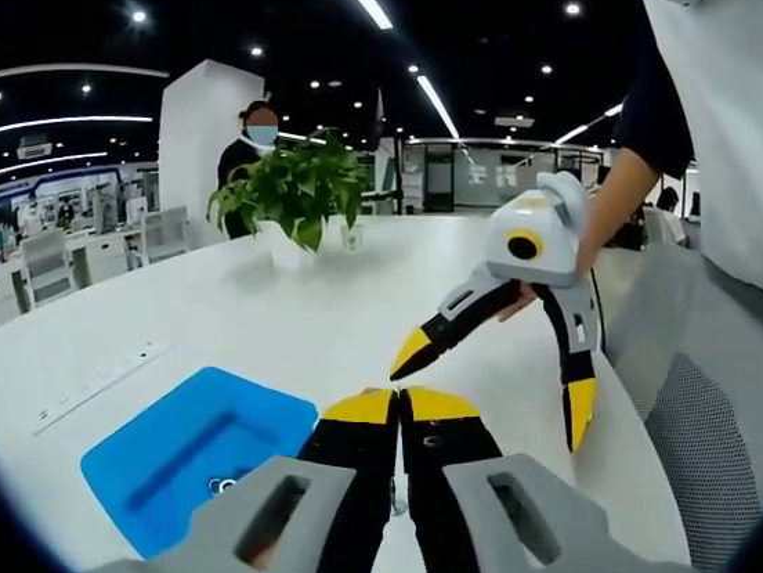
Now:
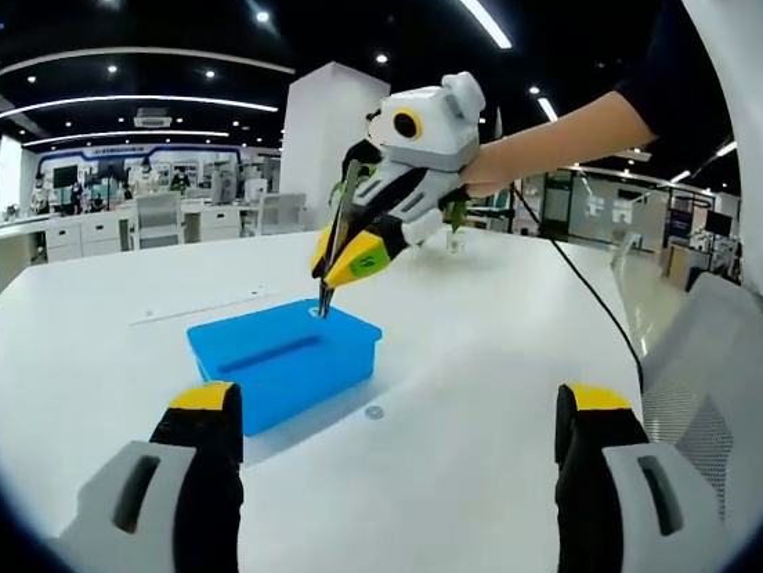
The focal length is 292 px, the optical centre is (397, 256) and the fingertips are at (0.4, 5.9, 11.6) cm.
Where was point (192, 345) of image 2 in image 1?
[89, 482]
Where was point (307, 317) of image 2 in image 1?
[215, 392]
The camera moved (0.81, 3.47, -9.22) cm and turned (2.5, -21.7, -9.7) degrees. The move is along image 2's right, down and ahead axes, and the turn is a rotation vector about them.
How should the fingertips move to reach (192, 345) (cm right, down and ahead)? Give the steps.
In image 1: (89, 482)
Lens distortion: too large to triangulate
Depth ≈ 20.4 cm
Right of the camera ≈ -18.2 cm
Down from the camera ≈ 7.9 cm
From the fingertips = (right, down, depth) - fingertips = (-18.2, 7.9, 20.4) - (0.4, 5.9, 11.6) = (-18.6, 2.0, 8.8) cm
Between the fingers? no
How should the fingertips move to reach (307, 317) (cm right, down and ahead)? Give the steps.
In image 1: (215, 392)
Lens distortion: too large to triangulate
Depth ≈ 33.9 cm
Right of the camera ≈ -10.9 cm
Down from the camera ≈ 7.4 cm
From the fingertips = (right, down, depth) - fingertips = (-10.9, 7.4, 33.9) - (0.4, 5.9, 11.6) = (-11.3, 1.5, 22.3) cm
Between the fingers? no
